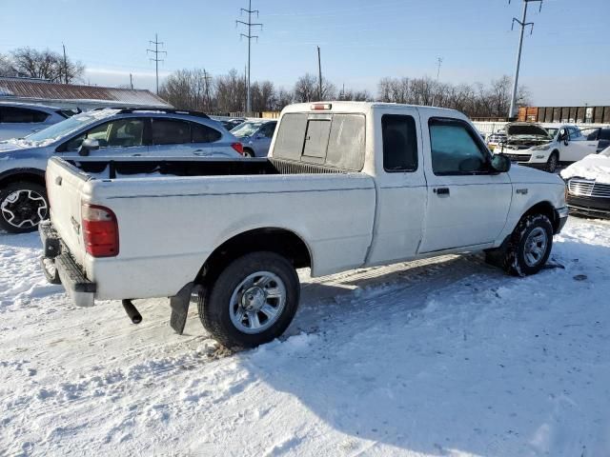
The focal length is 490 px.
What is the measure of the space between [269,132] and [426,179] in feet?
39.9

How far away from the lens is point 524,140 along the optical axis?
17.1m

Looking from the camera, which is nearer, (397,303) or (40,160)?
(397,303)

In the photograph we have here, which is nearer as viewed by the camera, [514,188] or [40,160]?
[514,188]

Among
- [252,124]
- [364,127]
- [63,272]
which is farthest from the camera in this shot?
[252,124]

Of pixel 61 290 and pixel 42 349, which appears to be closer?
pixel 42 349

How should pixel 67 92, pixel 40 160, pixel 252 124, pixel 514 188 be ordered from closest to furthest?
pixel 514 188 < pixel 40 160 < pixel 252 124 < pixel 67 92

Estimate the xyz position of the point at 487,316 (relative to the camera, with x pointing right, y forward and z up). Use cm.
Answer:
(173, 470, -84)

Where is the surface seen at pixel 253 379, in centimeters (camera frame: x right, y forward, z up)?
(-37, 351, -107)

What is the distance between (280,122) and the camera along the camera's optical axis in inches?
228

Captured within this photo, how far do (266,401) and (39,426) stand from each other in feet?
4.46

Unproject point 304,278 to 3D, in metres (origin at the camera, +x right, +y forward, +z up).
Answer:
(-0.01, 5.69, -0.58)

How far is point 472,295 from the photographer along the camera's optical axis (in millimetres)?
5246

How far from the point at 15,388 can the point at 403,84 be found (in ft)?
270

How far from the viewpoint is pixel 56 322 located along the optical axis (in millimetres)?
4367

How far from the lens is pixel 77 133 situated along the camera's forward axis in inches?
293

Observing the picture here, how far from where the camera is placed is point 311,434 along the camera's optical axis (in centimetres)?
295

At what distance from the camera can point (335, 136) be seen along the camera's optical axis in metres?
4.86

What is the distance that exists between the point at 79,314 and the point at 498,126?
96.9ft

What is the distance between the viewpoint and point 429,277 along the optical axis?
578 cm

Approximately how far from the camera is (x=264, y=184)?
3.67m

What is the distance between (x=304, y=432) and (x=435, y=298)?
258 centimetres

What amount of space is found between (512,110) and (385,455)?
39570mm
